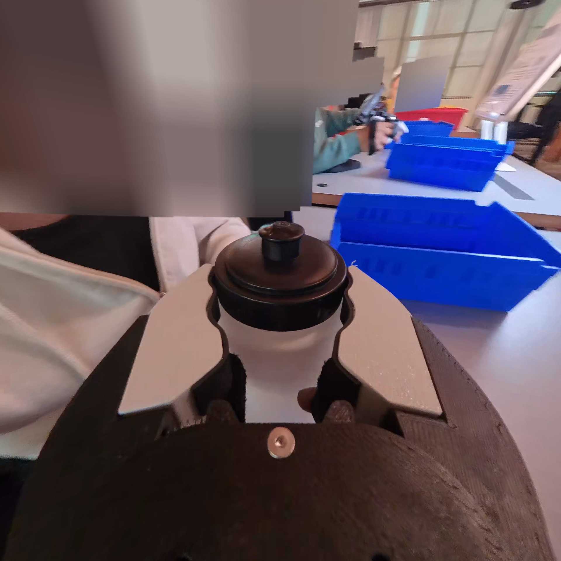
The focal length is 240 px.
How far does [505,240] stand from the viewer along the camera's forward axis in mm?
387

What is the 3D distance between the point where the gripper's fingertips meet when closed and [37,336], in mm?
204

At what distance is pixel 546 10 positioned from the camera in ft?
12.579

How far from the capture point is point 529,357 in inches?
11.84

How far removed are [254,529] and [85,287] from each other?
251 millimetres

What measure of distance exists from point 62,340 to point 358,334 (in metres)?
0.249

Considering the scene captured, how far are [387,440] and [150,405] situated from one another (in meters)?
0.057

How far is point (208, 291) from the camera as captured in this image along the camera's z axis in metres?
0.102

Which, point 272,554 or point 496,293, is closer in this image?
point 272,554

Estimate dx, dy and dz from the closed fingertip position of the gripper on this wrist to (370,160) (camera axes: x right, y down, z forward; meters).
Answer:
(0.376, -0.493, 0.839)

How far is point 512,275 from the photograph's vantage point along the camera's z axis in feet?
0.963

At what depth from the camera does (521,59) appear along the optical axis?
801 mm

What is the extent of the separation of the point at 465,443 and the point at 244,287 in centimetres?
8.5

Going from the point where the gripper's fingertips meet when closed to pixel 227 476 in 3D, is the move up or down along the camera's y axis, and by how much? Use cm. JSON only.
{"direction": "down", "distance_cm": 4.6}

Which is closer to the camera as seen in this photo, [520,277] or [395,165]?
[520,277]

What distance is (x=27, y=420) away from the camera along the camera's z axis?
0.702 ft

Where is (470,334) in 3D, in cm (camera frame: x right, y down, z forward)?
(26.7, 7.6, 33.1)

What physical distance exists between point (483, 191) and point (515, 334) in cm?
53.6

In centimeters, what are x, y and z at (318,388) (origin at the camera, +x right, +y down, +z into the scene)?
(4.2, 11.9, 26.0)

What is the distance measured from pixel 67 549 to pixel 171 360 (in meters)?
0.039

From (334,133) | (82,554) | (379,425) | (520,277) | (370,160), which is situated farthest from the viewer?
(370,160)

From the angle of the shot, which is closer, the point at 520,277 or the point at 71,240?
the point at 71,240

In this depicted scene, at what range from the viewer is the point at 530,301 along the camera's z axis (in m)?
0.375

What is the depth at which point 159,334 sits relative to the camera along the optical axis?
8.0 centimetres

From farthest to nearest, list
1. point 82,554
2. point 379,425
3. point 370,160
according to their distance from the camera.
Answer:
point 370,160 > point 379,425 > point 82,554

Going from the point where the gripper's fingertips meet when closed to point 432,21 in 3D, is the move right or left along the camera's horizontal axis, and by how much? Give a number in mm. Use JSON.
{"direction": "right", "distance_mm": 3044}

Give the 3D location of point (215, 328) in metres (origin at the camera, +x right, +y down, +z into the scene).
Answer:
(-0.023, 0.017, 0.083)
